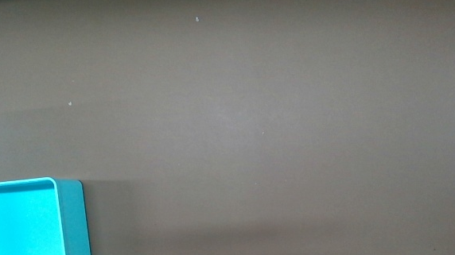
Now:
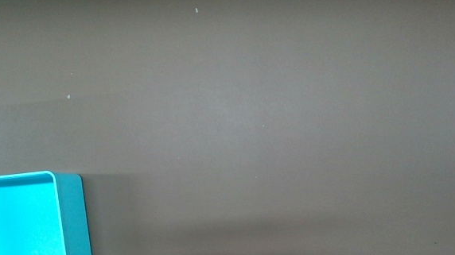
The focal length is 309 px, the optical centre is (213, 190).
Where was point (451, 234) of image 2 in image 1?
[450, 241]
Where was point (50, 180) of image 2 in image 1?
[51, 186]
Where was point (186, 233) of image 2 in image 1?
[186, 240]
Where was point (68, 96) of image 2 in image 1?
[69, 103]
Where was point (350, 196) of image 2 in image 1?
[349, 203]
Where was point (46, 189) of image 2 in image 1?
[47, 195]
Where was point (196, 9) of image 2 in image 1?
[197, 18]
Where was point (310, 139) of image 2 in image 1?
[309, 146]
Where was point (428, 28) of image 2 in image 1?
[425, 37]
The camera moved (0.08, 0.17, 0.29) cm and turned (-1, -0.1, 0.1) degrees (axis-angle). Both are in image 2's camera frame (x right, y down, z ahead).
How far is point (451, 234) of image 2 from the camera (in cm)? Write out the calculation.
Match in image 1: (450, 241)
Lens distortion: small
Without the rotation = (450, 241) rotated by (1, 0.1, -0.1) degrees = (450, 235)
Disparity in x = 450 − 451 = -1 px, too small to triangulate
Depth by eye ≈ 55.2 cm
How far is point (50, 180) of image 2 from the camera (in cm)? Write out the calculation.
Match in image 1: (51, 186)
Lens distortion: small
Without the rotation = (51, 186) rotated by (1, 0.1, -0.1) degrees = (52, 181)
Disparity in x = 52 − 50 = 2 px, too small to triangulate
Depth by eye ≈ 58.1 cm
